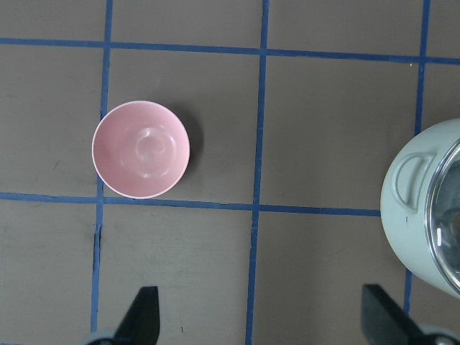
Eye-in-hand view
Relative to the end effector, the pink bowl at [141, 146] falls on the left.
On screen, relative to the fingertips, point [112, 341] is lower.
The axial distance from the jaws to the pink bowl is 35 centimetres.
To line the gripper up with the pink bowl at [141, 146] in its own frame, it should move 15 centimetres left and 6 centimetres up.
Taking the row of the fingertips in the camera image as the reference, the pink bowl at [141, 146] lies above it.
